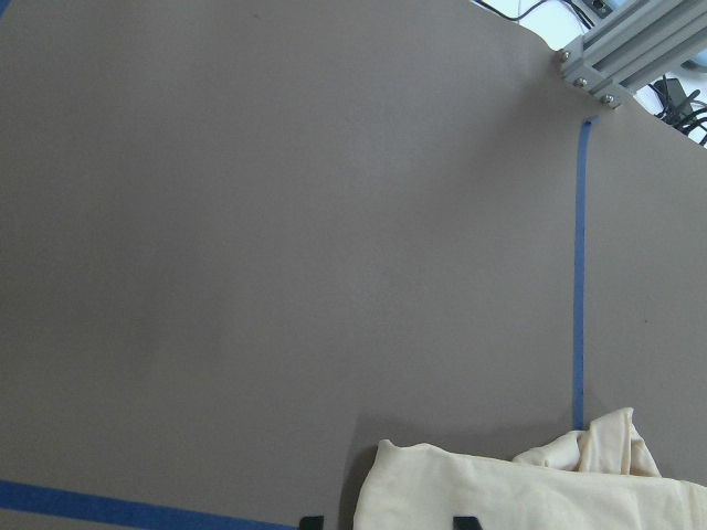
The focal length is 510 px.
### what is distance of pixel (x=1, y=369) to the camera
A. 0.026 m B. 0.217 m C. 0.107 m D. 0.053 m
B

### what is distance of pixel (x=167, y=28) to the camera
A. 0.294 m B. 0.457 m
A

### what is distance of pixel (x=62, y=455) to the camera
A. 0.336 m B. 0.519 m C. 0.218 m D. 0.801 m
C

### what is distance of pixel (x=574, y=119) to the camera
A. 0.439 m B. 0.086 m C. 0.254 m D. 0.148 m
A

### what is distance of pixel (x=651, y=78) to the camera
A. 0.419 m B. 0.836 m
A

